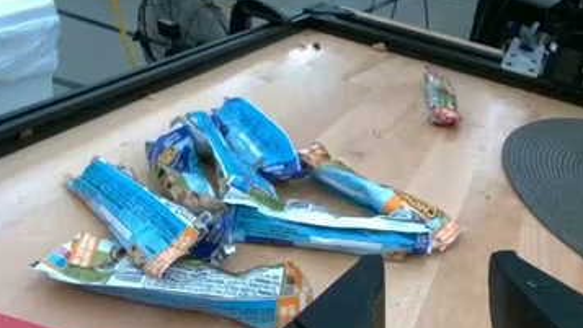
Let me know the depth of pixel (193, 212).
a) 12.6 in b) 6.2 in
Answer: a) 12.6 in
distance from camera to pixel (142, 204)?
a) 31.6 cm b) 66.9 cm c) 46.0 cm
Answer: a) 31.6 cm
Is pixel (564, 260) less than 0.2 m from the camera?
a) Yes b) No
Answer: b) No
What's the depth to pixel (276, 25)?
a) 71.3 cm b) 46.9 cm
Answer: a) 71.3 cm
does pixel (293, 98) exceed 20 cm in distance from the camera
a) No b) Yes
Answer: b) Yes
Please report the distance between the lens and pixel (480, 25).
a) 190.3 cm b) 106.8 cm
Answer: b) 106.8 cm
